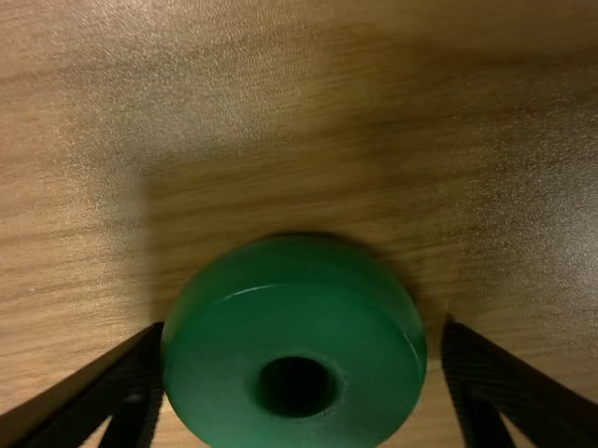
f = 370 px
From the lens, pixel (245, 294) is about 6.4cm away.
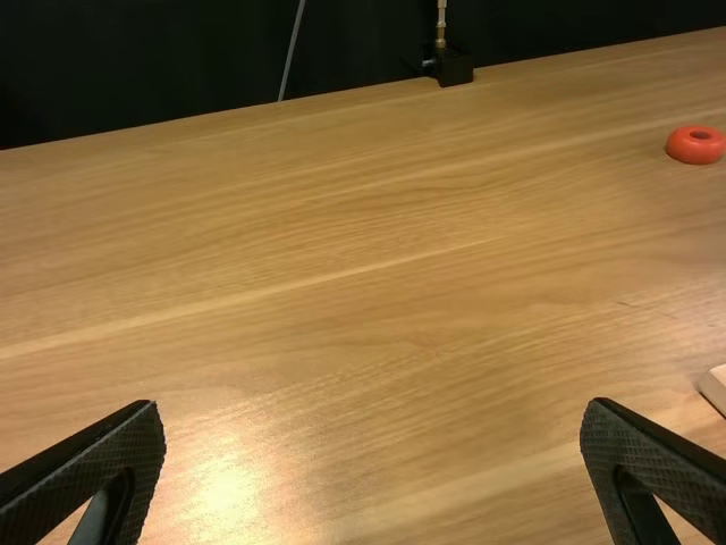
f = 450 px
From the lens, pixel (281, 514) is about 20.0cm away.
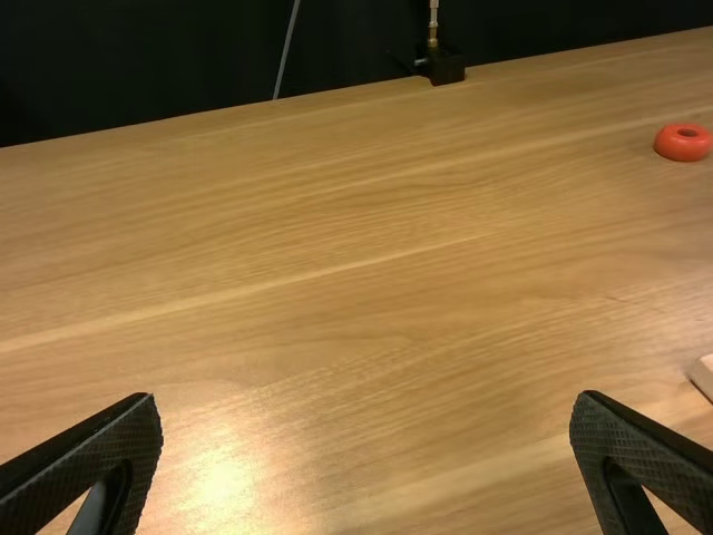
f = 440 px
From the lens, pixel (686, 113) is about 45.9cm away.
